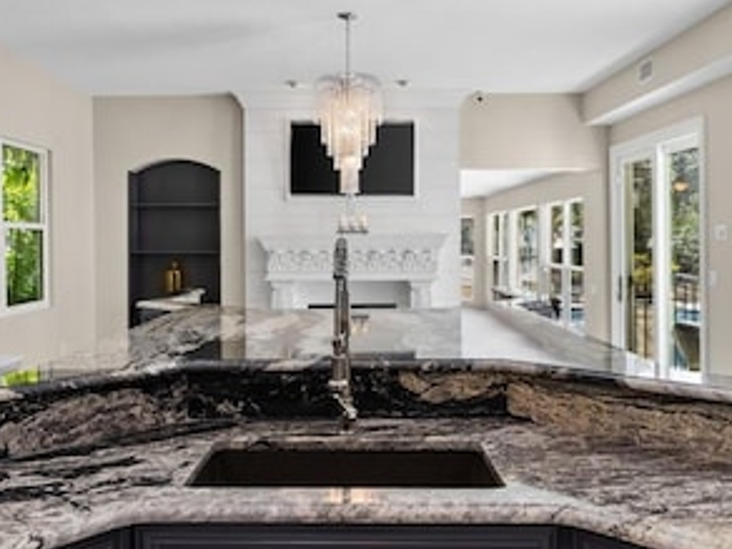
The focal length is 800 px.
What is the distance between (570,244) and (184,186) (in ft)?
13.8

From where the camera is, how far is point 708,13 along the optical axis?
5.01 m

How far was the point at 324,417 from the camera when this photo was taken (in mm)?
2316

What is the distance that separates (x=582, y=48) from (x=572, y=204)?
3.08m

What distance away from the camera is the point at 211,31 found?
5067mm

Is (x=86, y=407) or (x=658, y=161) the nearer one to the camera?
(x=86, y=407)

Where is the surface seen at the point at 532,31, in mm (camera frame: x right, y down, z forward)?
(1080, -1598, 5288)

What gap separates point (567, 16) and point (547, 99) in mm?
2725

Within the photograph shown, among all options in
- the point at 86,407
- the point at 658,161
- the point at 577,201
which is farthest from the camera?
the point at 577,201

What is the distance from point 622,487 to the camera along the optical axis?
1.70 meters

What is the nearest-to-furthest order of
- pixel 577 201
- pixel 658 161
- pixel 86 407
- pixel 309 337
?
pixel 86 407, pixel 309 337, pixel 658 161, pixel 577 201

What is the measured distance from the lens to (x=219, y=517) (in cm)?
154

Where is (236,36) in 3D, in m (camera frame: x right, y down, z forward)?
(-0.86, -1.58, 5.20)

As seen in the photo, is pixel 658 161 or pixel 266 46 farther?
pixel 658 161

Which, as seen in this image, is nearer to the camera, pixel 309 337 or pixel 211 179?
pixel 309 337

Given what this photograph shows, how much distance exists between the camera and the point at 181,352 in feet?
8.29

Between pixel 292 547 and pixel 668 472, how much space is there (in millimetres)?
841

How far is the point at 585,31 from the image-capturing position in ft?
17.5

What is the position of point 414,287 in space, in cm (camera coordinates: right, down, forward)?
(42, 10, 728)

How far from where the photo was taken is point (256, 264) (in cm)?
723

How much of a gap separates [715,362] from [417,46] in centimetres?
303

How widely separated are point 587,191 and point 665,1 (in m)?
3.39

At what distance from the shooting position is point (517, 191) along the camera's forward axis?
1115 cm
